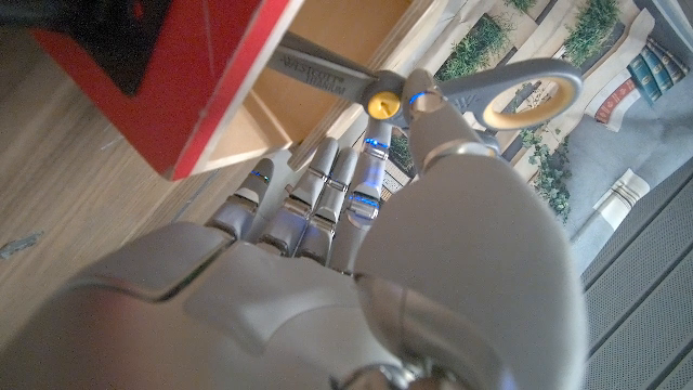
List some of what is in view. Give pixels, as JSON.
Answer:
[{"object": "scissors", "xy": [519, 91]}, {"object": "open drawer", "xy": [164, 76]}]

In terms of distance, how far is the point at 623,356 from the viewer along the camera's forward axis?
3.151ft

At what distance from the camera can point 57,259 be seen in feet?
0.688

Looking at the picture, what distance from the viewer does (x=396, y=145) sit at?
0.649 meters
